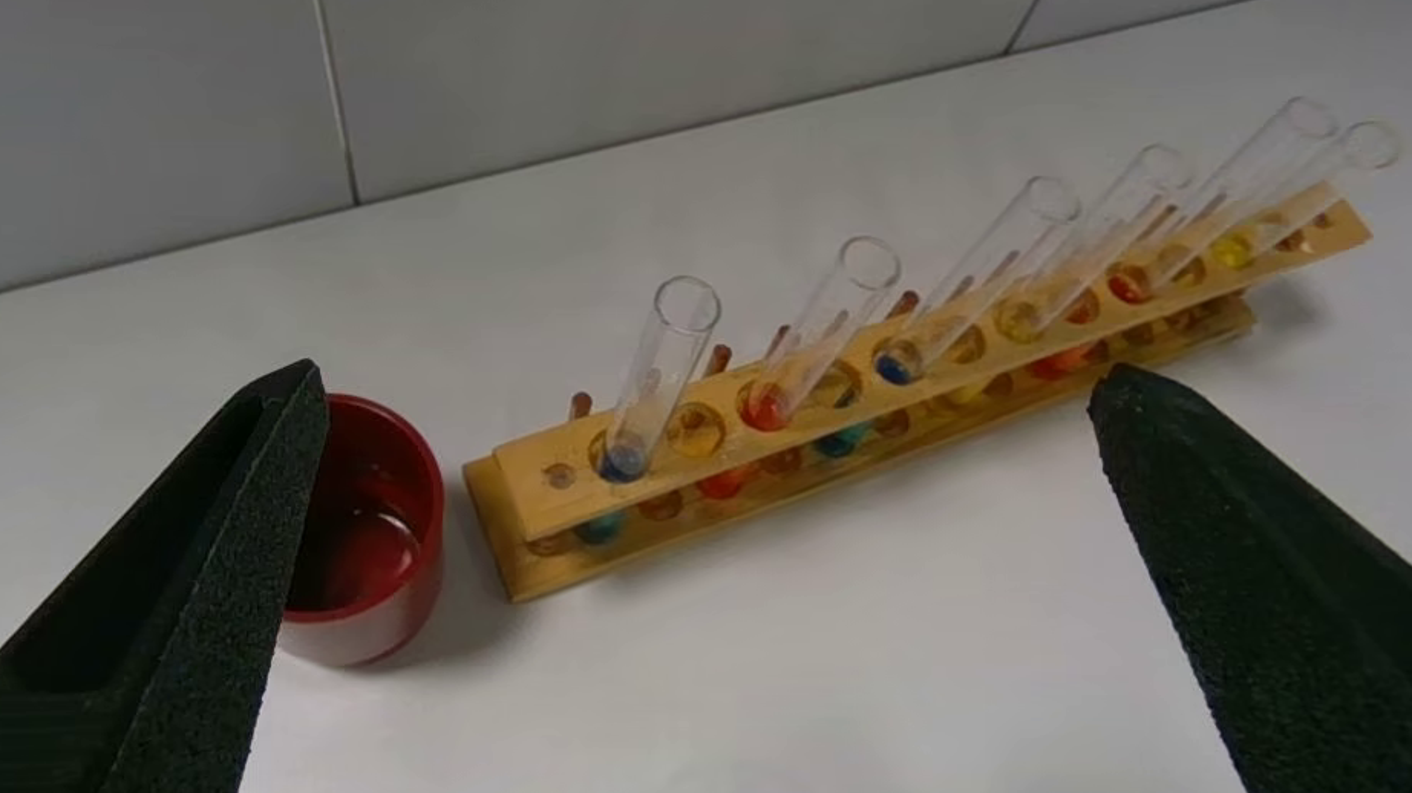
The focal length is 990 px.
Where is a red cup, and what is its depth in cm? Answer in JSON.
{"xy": [369, 606], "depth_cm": 32.1}
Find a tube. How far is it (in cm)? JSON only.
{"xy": [1029, 228], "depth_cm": 30.5}
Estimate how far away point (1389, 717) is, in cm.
7.5
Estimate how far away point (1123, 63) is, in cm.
62.0
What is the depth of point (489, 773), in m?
0.385
